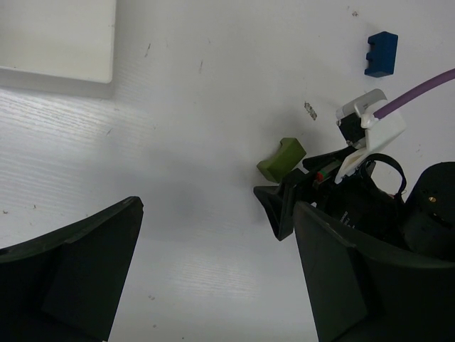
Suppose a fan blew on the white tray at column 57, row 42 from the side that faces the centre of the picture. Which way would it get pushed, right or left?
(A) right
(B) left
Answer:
(B)
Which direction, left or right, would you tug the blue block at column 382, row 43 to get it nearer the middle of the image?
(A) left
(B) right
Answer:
(A)
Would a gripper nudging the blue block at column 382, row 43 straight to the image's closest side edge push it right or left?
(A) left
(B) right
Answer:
(B)
